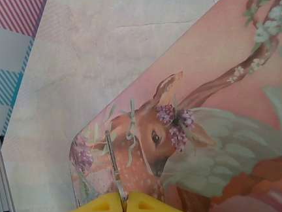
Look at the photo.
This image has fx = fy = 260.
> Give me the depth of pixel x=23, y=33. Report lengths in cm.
roughly 52.4 cm
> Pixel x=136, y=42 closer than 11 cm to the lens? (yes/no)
no
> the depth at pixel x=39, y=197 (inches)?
roughly 14.6 in
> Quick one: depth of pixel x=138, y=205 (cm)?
roughly 8.0 cm
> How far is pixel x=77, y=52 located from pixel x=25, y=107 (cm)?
roughly 19.6 cm
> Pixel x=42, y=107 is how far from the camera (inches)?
roughly 15.9 in
